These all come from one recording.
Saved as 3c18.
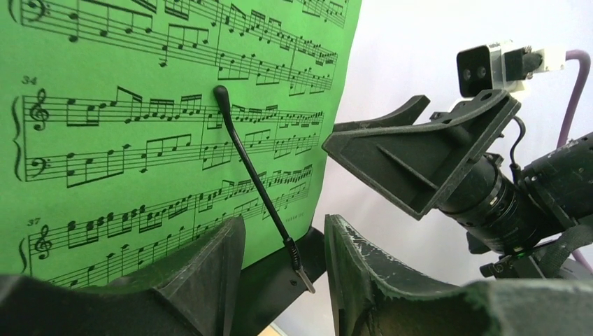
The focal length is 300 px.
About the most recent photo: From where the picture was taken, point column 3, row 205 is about 3.1 inches away.
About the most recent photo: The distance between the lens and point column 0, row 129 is 2.9 inches.
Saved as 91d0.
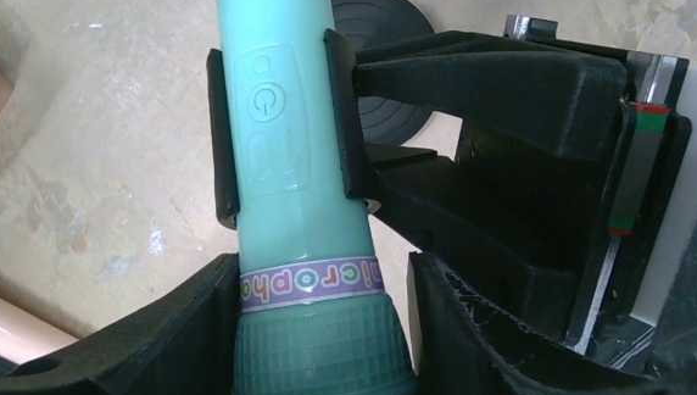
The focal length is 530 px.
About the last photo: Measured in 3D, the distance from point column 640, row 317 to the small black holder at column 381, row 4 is 10.4 inches.
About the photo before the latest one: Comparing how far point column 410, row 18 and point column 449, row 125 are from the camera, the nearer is point column 449, row 125.
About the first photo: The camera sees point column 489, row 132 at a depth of 7.4 inches.
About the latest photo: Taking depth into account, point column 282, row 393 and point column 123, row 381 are 1.6 inches apart.
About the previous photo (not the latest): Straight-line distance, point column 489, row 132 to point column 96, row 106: 8.1 inches.
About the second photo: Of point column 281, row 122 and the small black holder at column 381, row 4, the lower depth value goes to point column 281, row 122.
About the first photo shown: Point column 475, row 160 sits 7.5 inches from the camera.
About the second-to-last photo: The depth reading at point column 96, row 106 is 3.5 inches.
